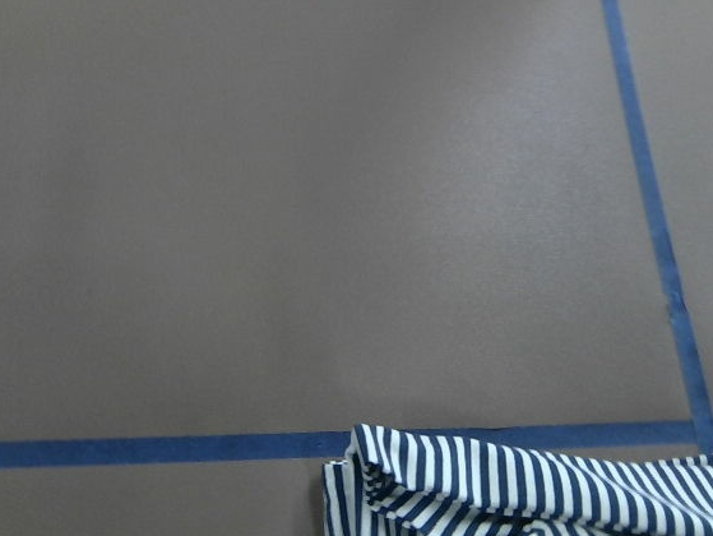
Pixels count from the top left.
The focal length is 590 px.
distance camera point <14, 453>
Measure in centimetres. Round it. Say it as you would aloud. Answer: Twenty-four centimetres
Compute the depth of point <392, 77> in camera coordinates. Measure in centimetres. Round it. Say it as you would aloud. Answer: Thirty-one centimetres
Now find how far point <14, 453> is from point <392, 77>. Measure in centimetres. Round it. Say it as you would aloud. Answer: Twenty-four centimetres
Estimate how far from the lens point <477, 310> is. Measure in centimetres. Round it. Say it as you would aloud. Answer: Twenty-seven centimetres
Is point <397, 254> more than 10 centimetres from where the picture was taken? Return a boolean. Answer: True
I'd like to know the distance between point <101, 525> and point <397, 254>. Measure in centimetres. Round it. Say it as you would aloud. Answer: Sixteen centimetres
